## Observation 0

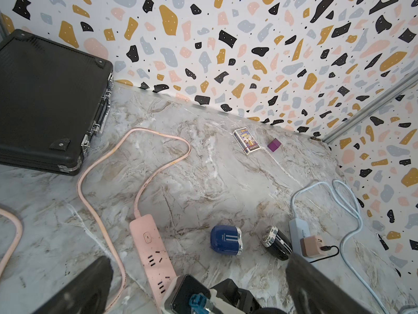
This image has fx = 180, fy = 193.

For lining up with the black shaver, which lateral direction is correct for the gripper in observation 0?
Right.

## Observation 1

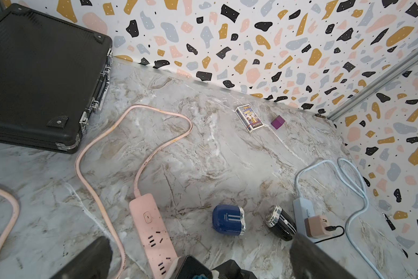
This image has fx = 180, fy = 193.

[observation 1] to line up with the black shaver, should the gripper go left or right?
Right.

